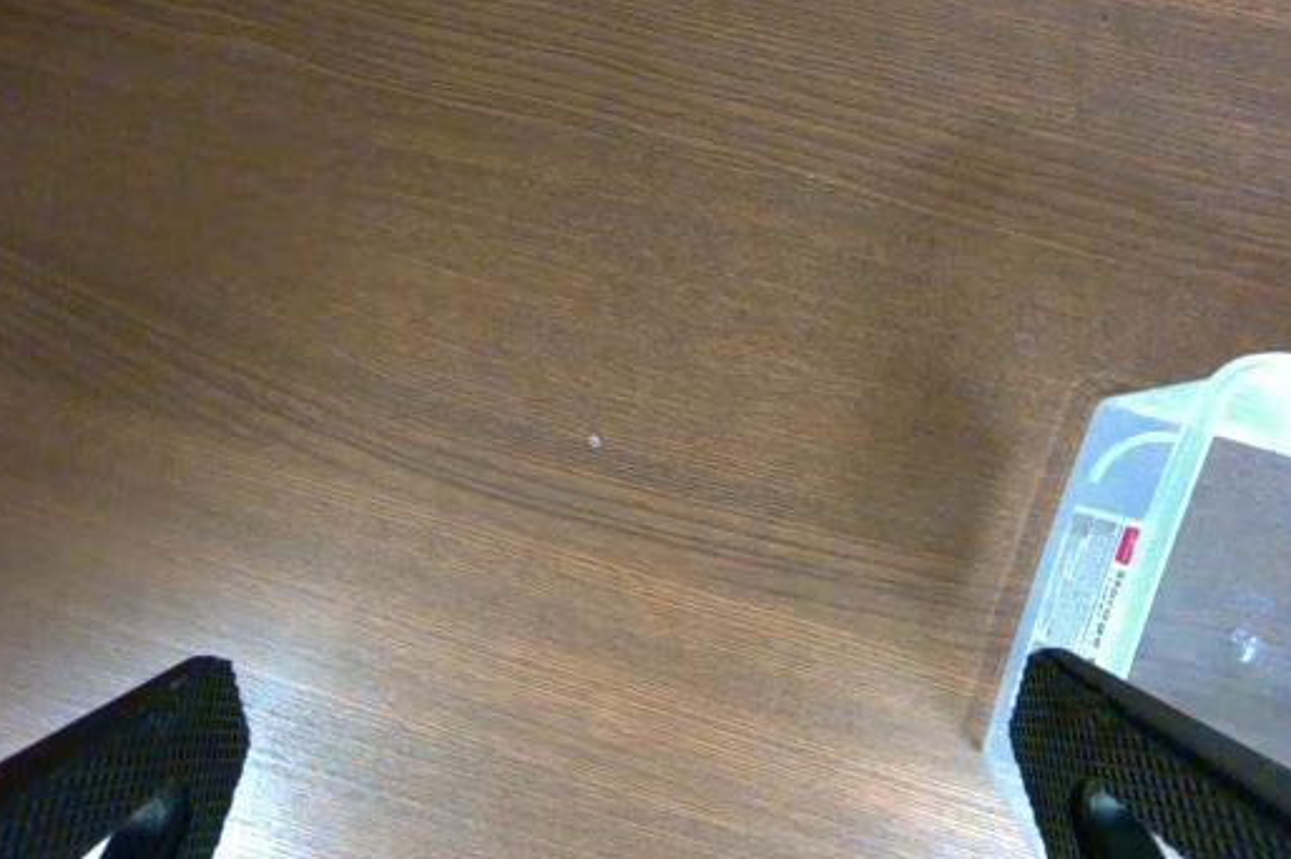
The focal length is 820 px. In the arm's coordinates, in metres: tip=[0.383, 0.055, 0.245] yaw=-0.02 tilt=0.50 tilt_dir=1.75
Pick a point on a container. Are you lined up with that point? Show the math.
Container: pixel (1239, 571)
Going straight down, the gripper lands at: (698, 505)
Gap right in the image ≈ 0.217 m
Gap up in the image ≈ -0.023 m
Image right, in the arm's axes = (cos(yaw), sin(yaw)) = (cos(-0.02), sin(-0.02)) = (1.000, -0.020)
Image up, in the arm's axes = (-sin(yaw), cos(yaw)) = (0.020, 1.000)
Move = gap right · image right + gap up · image up = 0.217 · (1.000, -0.020) + (-0.023) · (0.020, 1.000) = (0.217, -0.027) m
New position = tip + move = (0.383, 0.055) + (0.217, -0.027) = (0.600, 0.028) m
Distance to move = √(0.217² + (-0.027)²) = 0.219 m
Lined up (within 0.02 m)? 0.219 ≥ 0.02, so no
